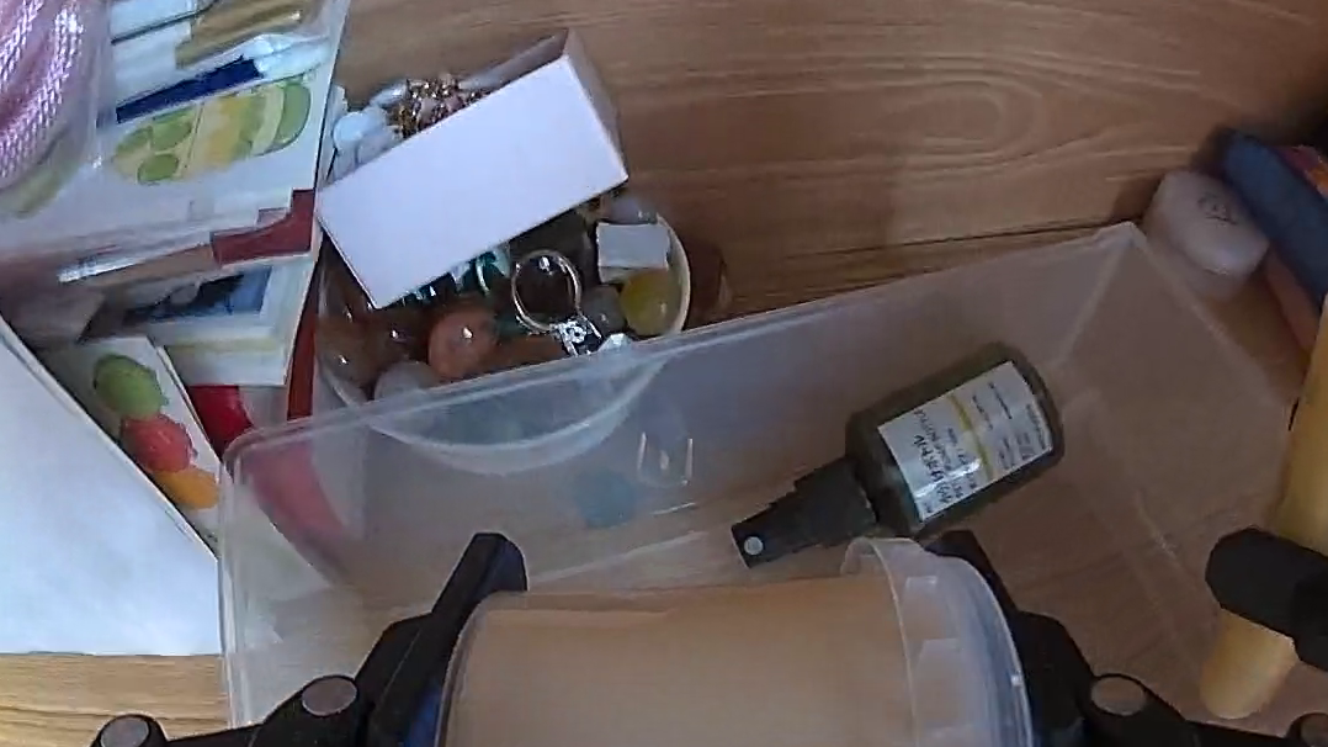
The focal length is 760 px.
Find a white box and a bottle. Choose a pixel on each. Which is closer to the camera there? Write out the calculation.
White box: pixel (531, 148), depth ≈ 16.3 cm
Bottle: pixel (949, 443), depth ≈ 19.1 cm
Comparison: 16.3 < 19.1
Closer: white box
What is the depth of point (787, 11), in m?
0.226
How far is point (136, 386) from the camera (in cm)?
12.2
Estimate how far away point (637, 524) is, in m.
0.221
